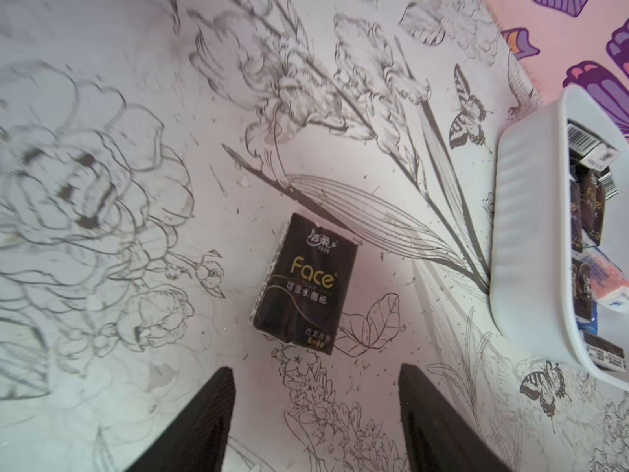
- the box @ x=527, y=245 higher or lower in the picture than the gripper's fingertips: higher
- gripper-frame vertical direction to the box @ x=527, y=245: down
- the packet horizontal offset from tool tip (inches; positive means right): -0.3
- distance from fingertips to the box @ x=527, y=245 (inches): 8.6
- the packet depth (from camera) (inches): 5.7
